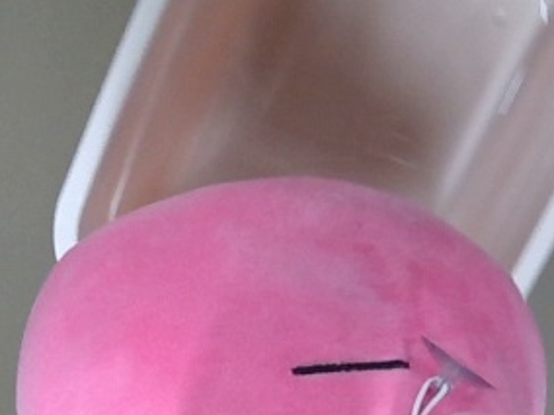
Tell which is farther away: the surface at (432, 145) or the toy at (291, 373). the surface at (432, 145)
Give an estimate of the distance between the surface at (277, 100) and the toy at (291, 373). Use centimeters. 33.7 cm
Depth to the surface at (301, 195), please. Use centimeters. 24.5 cm
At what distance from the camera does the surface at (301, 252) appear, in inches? 8.9 in
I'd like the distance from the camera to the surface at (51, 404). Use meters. 0.213 m
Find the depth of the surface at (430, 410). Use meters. 0.186 m
